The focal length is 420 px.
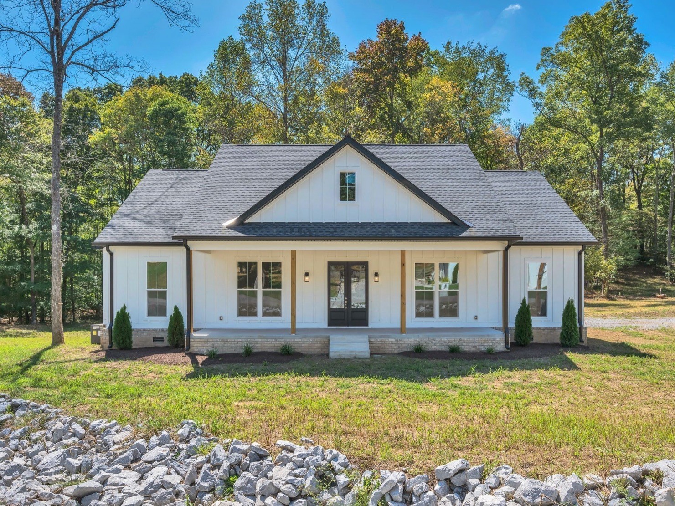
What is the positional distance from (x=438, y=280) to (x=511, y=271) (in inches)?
84.7

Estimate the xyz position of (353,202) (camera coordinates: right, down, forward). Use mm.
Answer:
(452, -1411, 11917)

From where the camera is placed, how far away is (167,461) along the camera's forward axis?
5.08m

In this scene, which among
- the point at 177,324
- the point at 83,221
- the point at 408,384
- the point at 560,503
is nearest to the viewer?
the point at 560,503

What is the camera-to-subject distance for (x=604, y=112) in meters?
23.3

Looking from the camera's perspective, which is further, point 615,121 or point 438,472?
point 615,121

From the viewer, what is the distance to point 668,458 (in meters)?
4.60

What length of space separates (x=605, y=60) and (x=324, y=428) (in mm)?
26934

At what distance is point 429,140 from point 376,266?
1619 centimetres

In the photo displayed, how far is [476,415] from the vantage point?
6237mm

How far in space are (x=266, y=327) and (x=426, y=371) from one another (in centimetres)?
516

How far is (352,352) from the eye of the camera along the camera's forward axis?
10.5 meters

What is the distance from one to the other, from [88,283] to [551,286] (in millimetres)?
23015

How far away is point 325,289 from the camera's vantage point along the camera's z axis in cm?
1243

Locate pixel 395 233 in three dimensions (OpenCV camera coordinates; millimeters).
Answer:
(1513, -494, 10941)

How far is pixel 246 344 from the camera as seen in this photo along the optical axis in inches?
430

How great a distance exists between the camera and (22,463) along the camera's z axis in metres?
5.31

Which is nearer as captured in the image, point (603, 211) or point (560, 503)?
point (560, 503)

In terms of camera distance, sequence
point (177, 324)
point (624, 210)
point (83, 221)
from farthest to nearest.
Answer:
point (624, 210) → point (83, 221) → point (177, 324)

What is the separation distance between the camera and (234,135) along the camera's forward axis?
85.2 ft

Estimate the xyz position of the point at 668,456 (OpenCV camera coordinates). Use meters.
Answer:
(3.70, 2.27, 4.67)

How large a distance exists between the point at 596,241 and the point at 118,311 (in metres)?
13.7

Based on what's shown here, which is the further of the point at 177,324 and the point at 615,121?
the point at 615,121
